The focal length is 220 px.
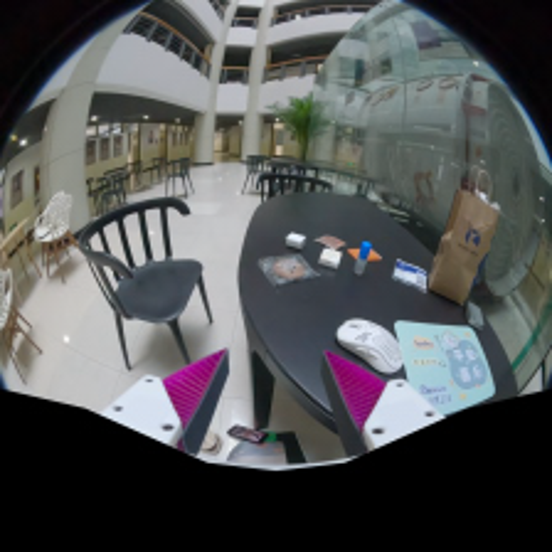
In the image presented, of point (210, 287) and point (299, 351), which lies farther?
point (210, 287)

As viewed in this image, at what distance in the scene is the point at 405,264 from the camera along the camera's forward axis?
576 millimetres

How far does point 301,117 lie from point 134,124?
4.934 meters

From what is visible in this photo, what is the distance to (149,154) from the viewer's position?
5100 millimetres

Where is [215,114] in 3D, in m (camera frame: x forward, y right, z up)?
(5.800, -2.148, 5.670)

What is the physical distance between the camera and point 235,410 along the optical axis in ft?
2.956

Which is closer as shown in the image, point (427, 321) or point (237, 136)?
point (427, 321)

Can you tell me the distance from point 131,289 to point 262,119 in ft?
23.733

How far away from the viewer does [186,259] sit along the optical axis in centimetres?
102.9

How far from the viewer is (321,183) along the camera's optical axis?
1.539 m

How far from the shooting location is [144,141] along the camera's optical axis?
4.701m

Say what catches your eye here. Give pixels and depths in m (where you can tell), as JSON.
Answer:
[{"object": "white mouse", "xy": [370, 343], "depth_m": 0.288}, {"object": "dark chair", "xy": [144, 267], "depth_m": 0.958}, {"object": "dark round table", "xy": [309, 289], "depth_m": 0.446}, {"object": "brown paper bag", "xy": [464, 245]}]

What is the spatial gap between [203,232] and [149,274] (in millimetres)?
1752

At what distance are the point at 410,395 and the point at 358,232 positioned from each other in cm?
74.7

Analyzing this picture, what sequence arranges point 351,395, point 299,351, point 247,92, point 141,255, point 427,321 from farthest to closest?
point 247,92 > point 141,255 > point 427,321 > point 299,351 > point 351,395

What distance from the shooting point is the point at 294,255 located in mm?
550

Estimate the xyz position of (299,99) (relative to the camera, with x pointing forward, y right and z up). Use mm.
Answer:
(3314, 474, 3618)

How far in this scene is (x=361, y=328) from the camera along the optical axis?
1.031ft
